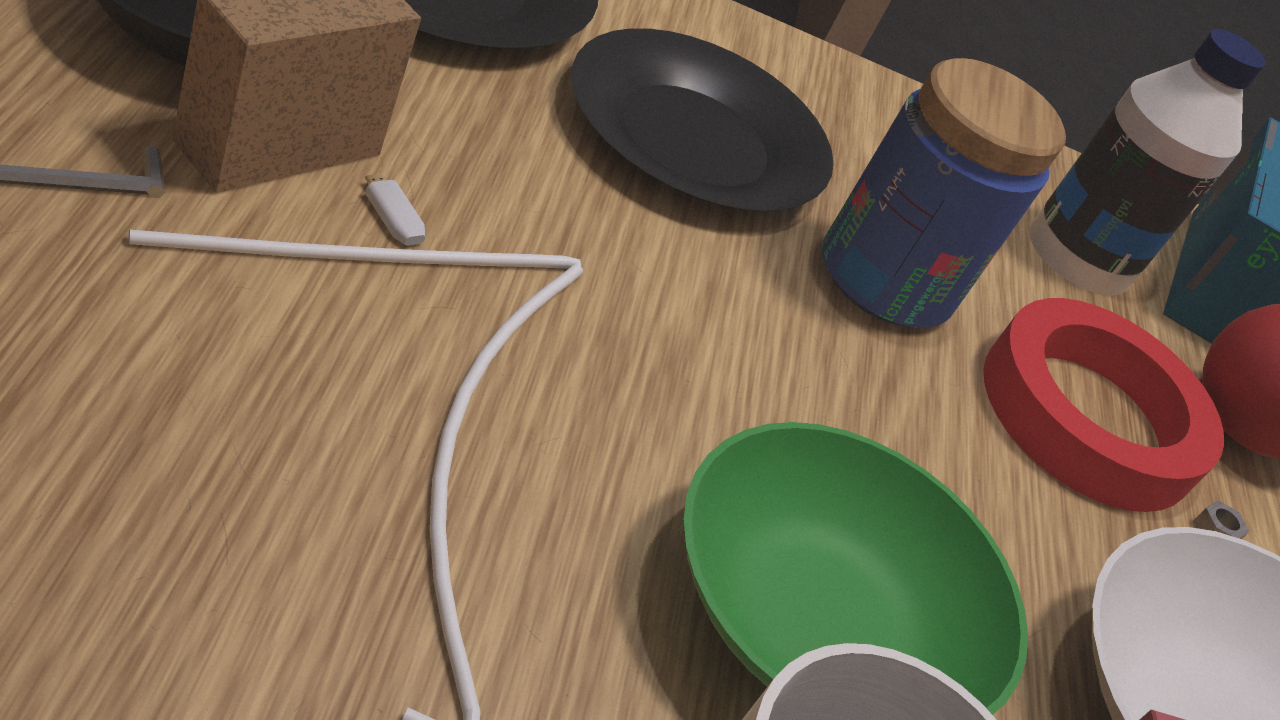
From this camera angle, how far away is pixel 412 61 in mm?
682

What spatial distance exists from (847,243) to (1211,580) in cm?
21.3

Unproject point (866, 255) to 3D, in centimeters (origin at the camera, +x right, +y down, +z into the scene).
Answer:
(10.3, -4.8, 65.4)

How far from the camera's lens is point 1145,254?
0.74 m

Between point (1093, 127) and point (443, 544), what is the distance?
2.32 metres

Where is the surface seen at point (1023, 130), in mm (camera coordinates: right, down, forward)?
(164, -98, 614)

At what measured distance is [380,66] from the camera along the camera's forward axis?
0.58 m

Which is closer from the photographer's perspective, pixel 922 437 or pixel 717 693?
pixel 717 693

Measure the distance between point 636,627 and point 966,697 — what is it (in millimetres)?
147

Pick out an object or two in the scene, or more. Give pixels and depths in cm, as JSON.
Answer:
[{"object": "nut", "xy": [1222, 520], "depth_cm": 65.5}]

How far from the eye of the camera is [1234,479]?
688 millimetres

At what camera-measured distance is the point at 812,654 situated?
0.37 metres

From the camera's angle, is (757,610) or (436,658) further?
(757,610)

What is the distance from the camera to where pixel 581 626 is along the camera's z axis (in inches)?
19.27

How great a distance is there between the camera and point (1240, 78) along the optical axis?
2.255 ft

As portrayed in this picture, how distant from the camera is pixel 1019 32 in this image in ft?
9.00

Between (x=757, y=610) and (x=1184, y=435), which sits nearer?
(x=757, y=610)

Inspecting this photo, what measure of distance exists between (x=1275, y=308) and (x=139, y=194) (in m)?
0.52
